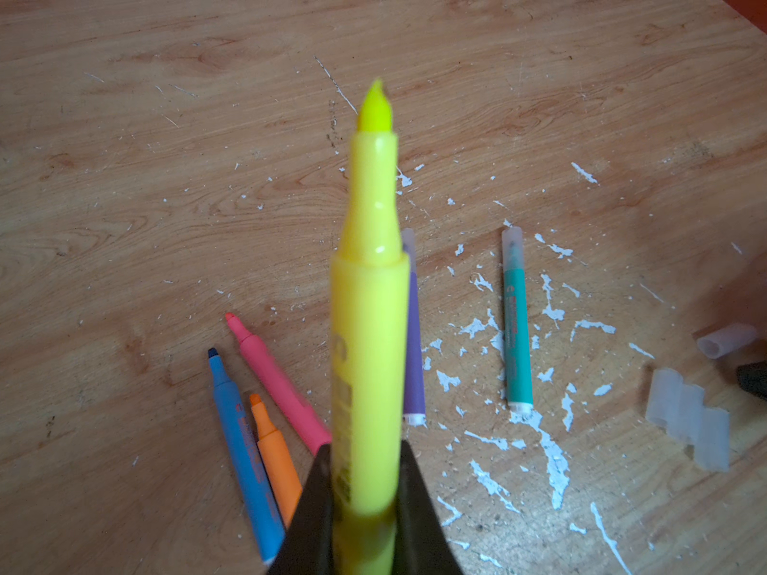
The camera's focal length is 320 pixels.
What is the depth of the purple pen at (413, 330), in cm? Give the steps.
Real size ≈ 13.7 cm
Edges: (412, 229), (414, 425)
Size in the image = √((414 - 412)² + (425 - 229)²) = 196 px
Distance from the camera = focal length · real size / size in the image = 320 · 13.7 / 196 = 22.4 cm
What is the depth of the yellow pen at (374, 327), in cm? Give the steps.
Real size ≈ 1.4 cm
Edges: (331, 327), (406, 327)
Size in the image = 406 - 331 = 75 px
Distance from the camera = focal length · real size / size in the image = 320 · 1.4 / 75 = 6.0 cm
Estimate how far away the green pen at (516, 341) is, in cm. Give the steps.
Real size ≈ 13.2 cm
Edges: (509, 228), (521, 414)
Size in the image = √((521 - 509)² + (414 - 228)²) = 186 px
Distance from the camera = focal length · real size / size in the image = 320 · 13.2 / 186 = 22.7 cm
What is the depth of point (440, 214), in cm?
28.0
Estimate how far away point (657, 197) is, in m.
0.302
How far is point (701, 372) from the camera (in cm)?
24.0
